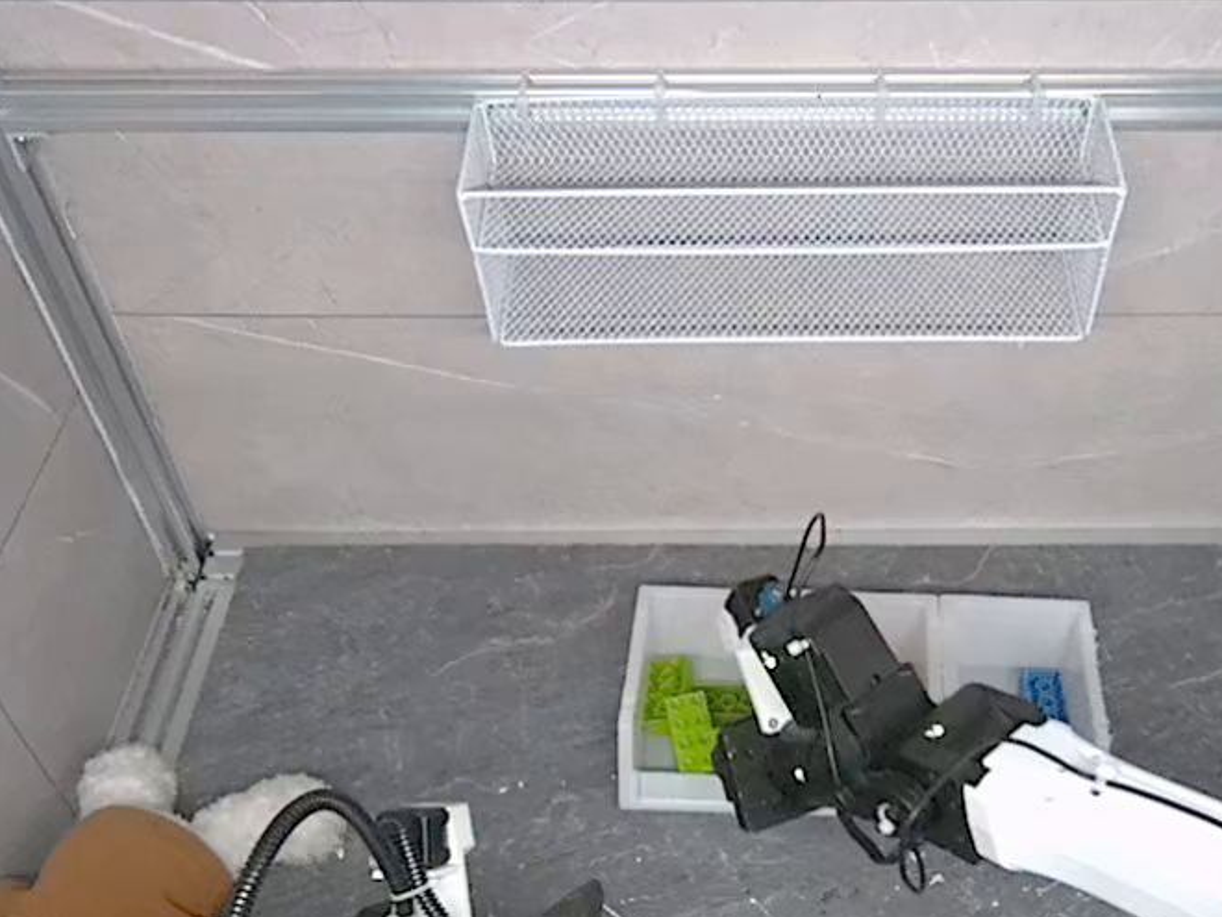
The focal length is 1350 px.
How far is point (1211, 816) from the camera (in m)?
0.581
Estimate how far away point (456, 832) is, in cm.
73.1
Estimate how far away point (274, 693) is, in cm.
113.2
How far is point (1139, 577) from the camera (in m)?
1.214
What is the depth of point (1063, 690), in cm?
109.7
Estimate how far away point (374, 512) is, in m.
1.243
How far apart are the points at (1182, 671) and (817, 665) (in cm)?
54.0
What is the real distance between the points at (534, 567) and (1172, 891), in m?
0.770
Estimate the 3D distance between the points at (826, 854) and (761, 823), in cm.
22.1
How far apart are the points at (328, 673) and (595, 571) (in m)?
0.246
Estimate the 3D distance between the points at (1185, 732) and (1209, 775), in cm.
4.2
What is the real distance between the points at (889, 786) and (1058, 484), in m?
0.629
